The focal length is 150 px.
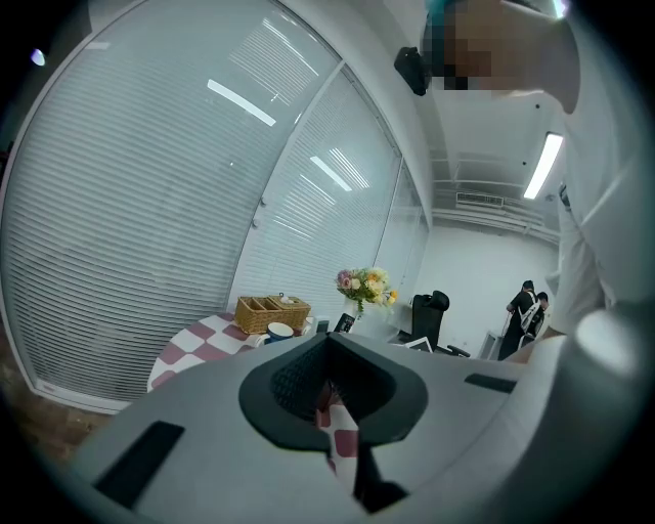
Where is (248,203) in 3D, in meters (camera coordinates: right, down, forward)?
(-0.306, -0.223, 0.544)

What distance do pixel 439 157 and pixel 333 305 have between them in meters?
3.12

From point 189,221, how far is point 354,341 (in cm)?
60.4

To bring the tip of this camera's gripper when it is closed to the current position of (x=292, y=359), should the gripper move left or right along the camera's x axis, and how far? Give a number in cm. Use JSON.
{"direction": "left", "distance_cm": 2.6}

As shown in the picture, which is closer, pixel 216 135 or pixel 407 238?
pixel 216 135

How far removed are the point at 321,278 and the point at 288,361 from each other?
0.86m

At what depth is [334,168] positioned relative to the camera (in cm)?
79.9

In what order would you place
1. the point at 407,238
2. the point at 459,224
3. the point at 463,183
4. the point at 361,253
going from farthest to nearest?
1. the point at 459,224
2. the point at 463,183
3. the point at 407,238
4. the point at 361,253

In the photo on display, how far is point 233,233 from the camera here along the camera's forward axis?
0.54 metres

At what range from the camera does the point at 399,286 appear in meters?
2.14

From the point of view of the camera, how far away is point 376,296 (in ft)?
1.89

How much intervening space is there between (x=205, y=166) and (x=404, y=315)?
3570 mm

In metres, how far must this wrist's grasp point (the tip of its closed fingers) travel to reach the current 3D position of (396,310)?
2.66

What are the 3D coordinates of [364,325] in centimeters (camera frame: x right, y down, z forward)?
(41.5, 72.1, 159.3)

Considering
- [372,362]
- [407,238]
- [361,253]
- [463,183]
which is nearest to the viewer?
[372,362]

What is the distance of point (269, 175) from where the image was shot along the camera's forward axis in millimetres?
570

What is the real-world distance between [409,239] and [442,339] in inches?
88.34

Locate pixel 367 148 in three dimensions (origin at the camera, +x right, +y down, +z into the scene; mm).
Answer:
(300, -816, 969)

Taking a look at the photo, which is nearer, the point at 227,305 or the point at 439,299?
the point at 227,305

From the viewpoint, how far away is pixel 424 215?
2.44 metres

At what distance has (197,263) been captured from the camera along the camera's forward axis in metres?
0.46

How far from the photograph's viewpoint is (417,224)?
2196 millimetres

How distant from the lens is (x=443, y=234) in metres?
2.91

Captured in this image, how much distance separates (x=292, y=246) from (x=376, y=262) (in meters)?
0.90

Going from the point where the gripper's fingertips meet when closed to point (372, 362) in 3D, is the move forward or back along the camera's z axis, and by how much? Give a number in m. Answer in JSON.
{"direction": "back", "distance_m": 0.043}

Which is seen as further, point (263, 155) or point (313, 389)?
point (263, 155)

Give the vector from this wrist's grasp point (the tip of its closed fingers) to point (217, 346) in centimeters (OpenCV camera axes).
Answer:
(-31.1, 18.6, 23.3)
